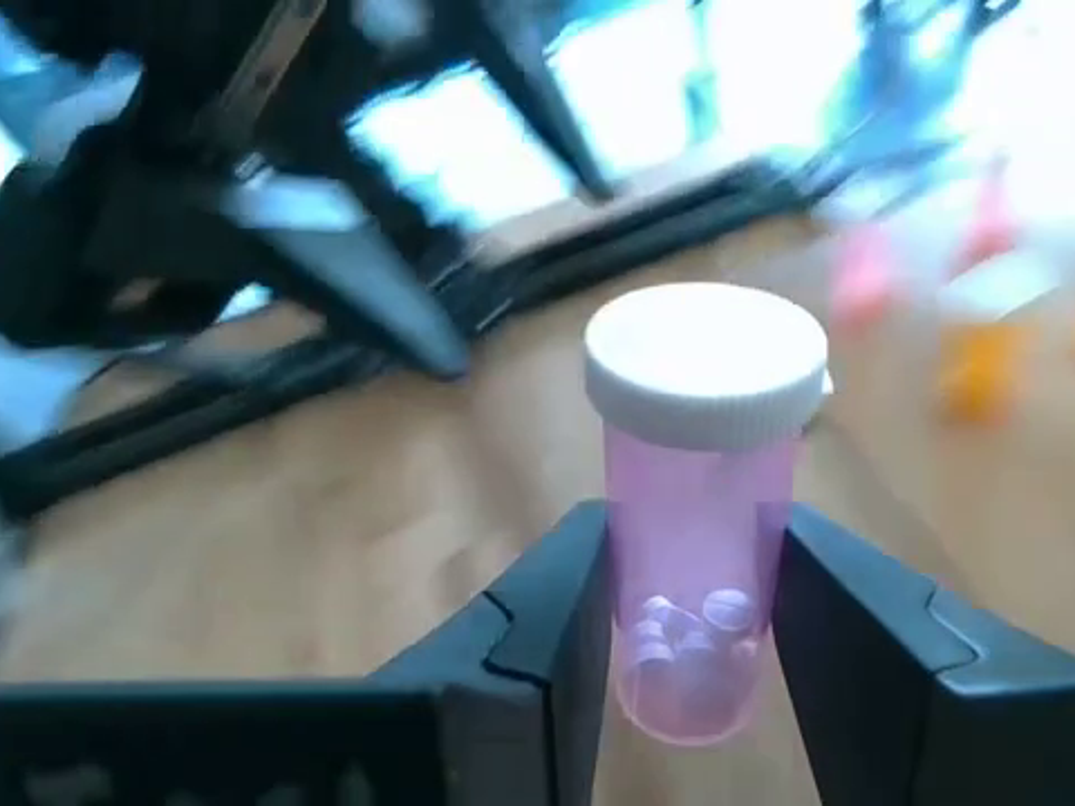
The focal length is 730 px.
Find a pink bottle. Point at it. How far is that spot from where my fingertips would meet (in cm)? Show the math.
Where the fingertips would meet: pixel (698, 528), depth ≈ 10.9 cm
Pink bottle: pixel (706, 350), depth ≈ 8.0 cm
Ahead = object depth - fingertip depth = 8.0 - 10.9 = -2.9 cm
Right of the fingertips ≈ -0.2 cm
Down from the fingertips ≈ -2.4 cm
Distance = sqrt(ahead^2 + right^2 + down^2) = sqrt((-2.9)^2 + (-0.2)^2 + (-2.4)^2) = 3.8 cm
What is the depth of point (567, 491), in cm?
50.1
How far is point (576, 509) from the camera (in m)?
0.101
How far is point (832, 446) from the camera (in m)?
0.300
